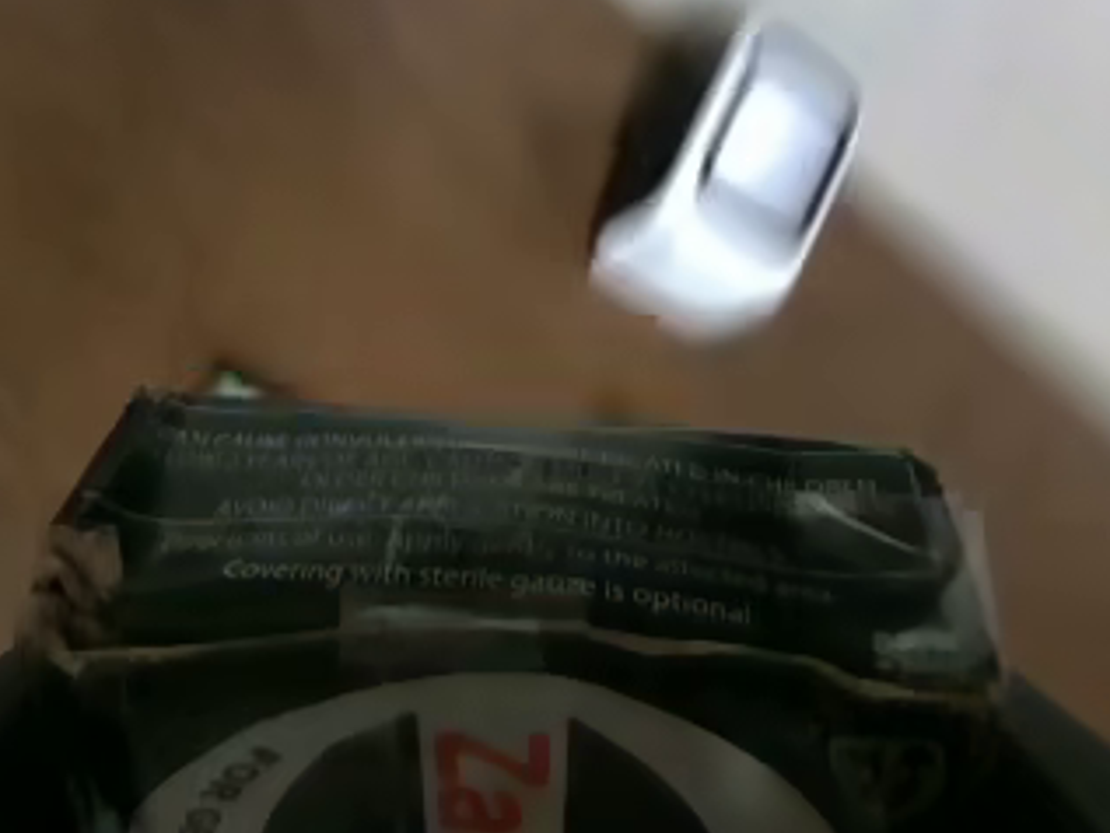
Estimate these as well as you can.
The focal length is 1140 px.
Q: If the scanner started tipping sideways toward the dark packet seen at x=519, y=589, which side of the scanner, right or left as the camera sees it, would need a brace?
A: left
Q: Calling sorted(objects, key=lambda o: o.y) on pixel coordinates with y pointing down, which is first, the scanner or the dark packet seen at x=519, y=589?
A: the scanner
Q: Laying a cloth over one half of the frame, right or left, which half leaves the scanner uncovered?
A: left
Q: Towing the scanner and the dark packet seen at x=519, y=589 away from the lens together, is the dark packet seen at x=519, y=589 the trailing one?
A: yes
